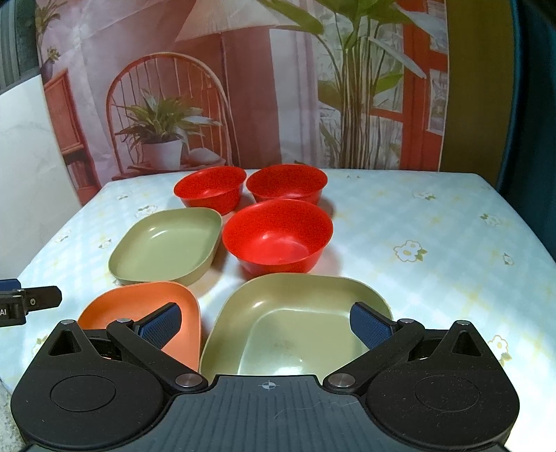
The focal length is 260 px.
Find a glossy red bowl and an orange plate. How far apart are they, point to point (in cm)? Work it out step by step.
Glossy red bowl: at (288, 181), depth ≈ 40.5 cm
Orange plate: at (132, 301), depth ≈ 24.7 cm
Difference in the image plane ≈ 24.0 cm
Depth difference = 40.5 - 24.7 = 15.8 cm
Straight-line distance = sqrt(difference in the image plane^2 + depth difference^2) = sqrt(24.0^2 + 15.8^2) = 28.7 cm
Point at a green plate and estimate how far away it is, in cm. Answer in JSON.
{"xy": [284, 324], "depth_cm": 22.7}
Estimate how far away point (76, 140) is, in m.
0.67
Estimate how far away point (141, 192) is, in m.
0.52
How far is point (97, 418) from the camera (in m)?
0.04
